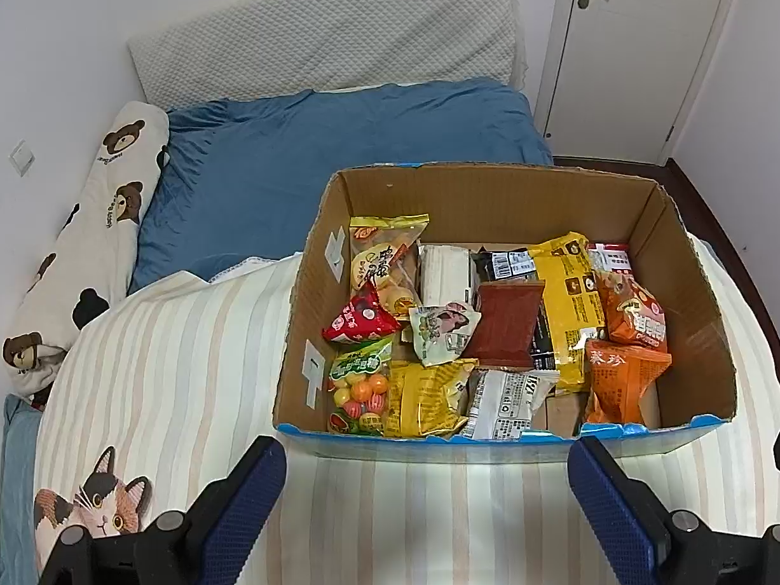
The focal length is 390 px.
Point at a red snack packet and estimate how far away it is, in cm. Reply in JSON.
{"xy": [363, 321], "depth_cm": 34.0}
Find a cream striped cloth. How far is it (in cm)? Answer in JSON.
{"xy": [395, 554], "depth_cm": 29.3}
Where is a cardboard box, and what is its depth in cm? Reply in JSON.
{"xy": [505, 206], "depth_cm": 37.4}
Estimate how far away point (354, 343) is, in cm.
35.1
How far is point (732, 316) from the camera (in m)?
0.343
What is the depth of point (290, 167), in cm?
99.9
